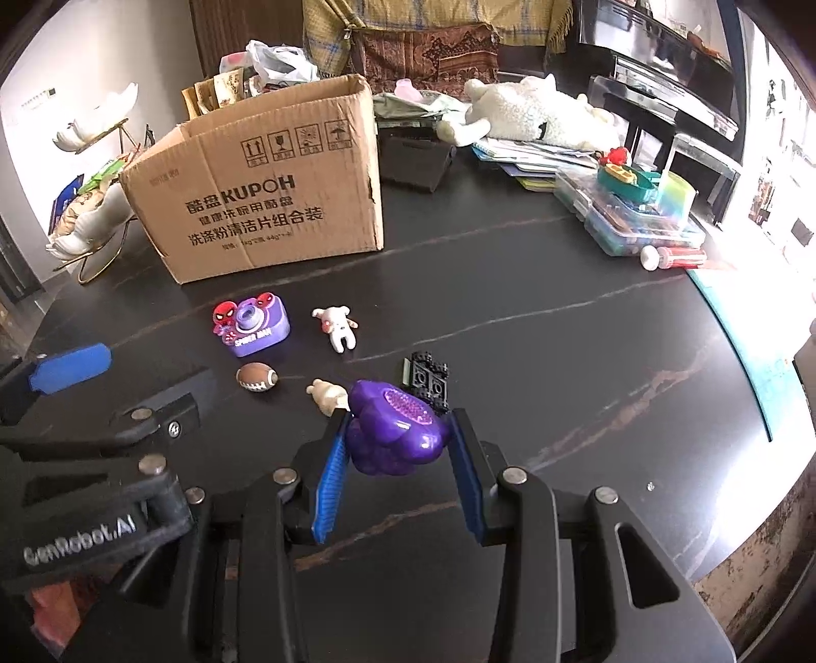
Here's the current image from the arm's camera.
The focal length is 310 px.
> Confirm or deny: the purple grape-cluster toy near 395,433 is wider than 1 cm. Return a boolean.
True
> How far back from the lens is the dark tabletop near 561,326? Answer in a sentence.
Along the camera's viewing axis, the dark tabletop near 561,326 is 22.5 cm out.
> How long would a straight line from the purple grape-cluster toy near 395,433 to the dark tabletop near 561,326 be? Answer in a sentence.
The distance of the purple grape-cluster toy near 395,433 from the dark tabletop near 561,326 is about 18.7 cm.
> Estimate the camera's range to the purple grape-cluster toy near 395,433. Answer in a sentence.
The z-distance from the camera to the purple grape-cluster toy near 395,433 is 9.5 cm.
